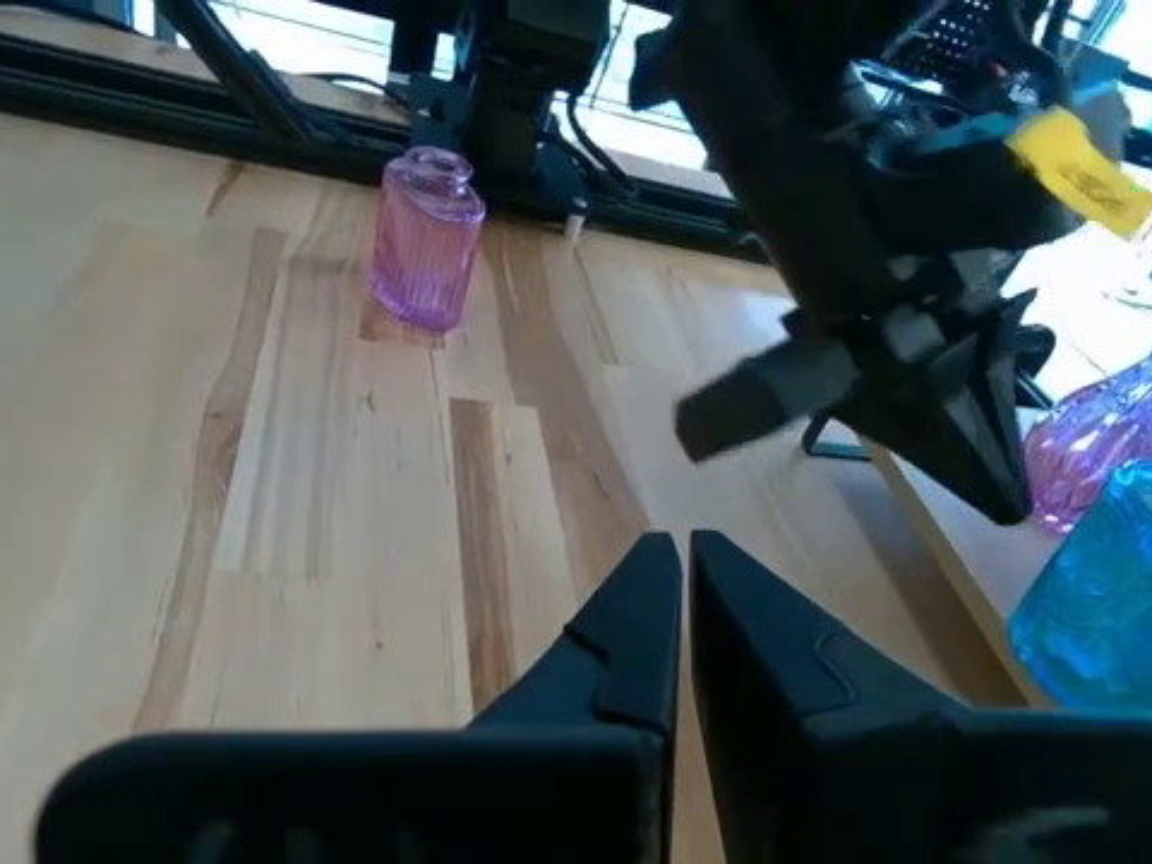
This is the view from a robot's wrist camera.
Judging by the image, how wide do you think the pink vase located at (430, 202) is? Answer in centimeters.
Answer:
5.3 centimeters
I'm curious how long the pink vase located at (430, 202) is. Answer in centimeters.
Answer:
9.2 centimeters
